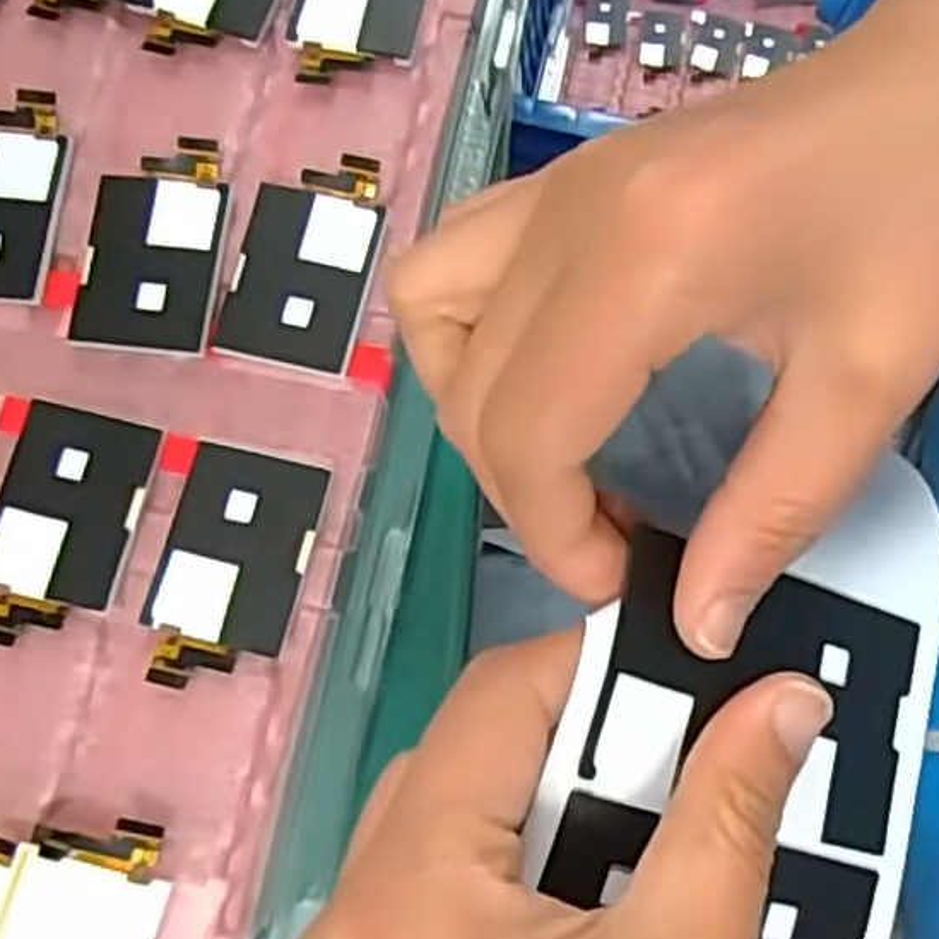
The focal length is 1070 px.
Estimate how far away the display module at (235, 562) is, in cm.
26.0
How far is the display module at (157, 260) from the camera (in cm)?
28.2
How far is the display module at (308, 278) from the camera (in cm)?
28.0
